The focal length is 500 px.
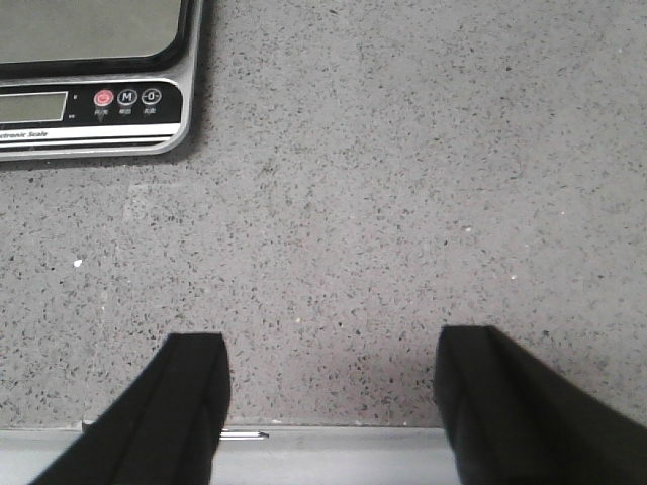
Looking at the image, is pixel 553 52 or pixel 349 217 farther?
pixel 553 52

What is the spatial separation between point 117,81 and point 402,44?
18.7cm

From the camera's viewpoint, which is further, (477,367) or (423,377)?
(423,377)

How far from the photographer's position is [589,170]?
293mm

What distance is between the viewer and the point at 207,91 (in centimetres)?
33.0

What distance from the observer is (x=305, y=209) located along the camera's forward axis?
29.1 cm

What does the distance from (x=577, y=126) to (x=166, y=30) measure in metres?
0.26

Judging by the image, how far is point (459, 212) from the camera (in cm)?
28.6

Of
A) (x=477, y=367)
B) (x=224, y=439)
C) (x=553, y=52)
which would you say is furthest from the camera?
(x=553, y=52)

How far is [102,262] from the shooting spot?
0.929 ft

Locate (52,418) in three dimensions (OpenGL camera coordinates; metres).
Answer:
(-0.134, -0.094, -0.250)

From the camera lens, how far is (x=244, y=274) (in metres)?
0.28

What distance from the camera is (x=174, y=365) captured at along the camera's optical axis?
0.312ft

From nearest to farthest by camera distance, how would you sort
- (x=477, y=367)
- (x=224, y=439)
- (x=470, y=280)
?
1. (x=477, y=367)
2. (x=224, y=439)
3. (x=470, y=280)

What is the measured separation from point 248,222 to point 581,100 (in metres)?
0.22

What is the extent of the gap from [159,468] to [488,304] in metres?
0.22

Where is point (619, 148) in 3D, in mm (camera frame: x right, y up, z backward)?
(177, 49, -298)

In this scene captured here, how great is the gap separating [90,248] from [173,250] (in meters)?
0.05

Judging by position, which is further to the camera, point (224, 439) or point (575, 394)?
point (224, 439)

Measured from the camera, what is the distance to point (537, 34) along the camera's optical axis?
0.34 meters

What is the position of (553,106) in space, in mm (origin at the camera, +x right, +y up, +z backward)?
(145, 77, -313)

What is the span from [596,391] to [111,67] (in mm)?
322

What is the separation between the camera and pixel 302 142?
0.31 meters
